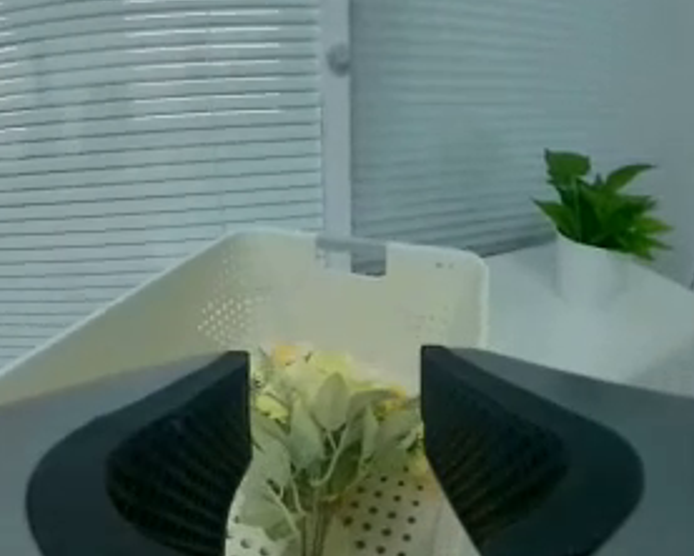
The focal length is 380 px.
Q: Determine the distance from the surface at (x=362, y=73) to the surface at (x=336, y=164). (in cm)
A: 13.0 cm.
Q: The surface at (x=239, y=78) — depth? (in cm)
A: 41.8 cm.
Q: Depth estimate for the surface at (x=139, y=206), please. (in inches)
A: 18.4 in.
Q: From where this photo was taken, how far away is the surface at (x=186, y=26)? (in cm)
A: 37.0 cm.
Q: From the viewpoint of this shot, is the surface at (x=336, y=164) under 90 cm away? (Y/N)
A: Y.
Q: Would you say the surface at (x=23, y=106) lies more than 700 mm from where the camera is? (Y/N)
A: N.
